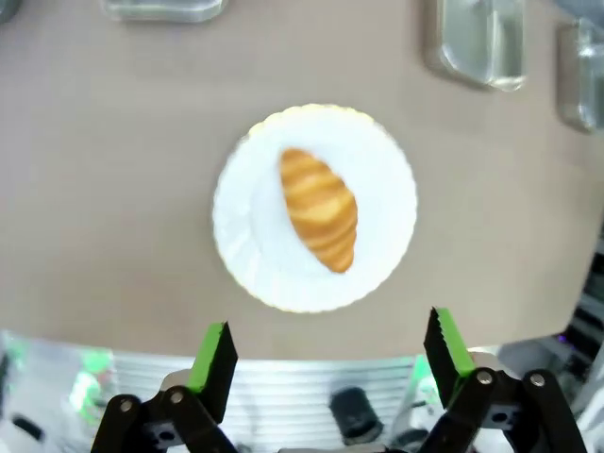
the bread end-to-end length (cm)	14
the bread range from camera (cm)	32
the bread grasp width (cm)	6
